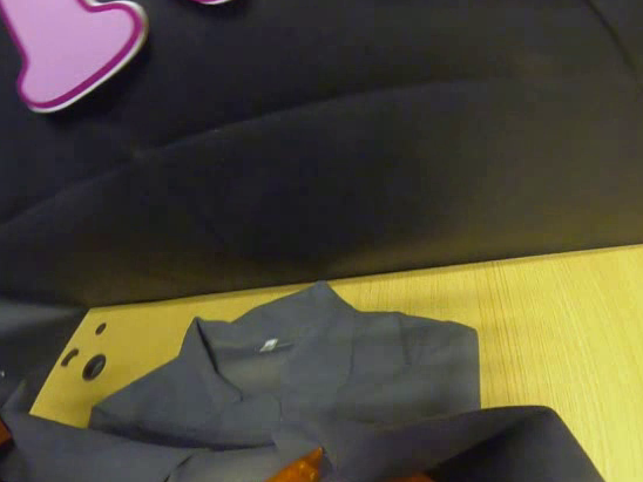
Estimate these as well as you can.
[request] Let me know the depth of the spot at pixel 614,129. Use a full sentence.
[reply] From the viewpoint of this photo, the spot at pixel 614,129 is 203 millimeters away.
[request] How far does the spot at pixel 354,388 lie from the point of view of this shot? Use a full sentence.
[reply] The spot at pixel 354,388 sits 308 millimeters from the camera.
[request] Range to the spot at pixel 316,472? Use a full sentence.
[reply] The spot at pixel 316,472 sits 107 millimeters from the camera.
[request] I need to know: is the spot at pixel 161,277 nearer the camera than the spot at pixel 366,404 is? Yes or no?
[reply] no
[request] Q: distance between the spot at pixel 614,129 and the spot at pixel 316,472? Use a full sentence.
[reply] In the real scene, the spot at pixel 614,129 and the spot at pixel 316,472 are separated by 301 millimeters, point to point.
[request] For the log: distance between the spot at pixel 354,388 and the spot at pixel 281,154? Use a full sentence.
[reply] As the crow flies, the spot at pixel 354,388 to the spot at pixel 281,154 is 230 millimeters.
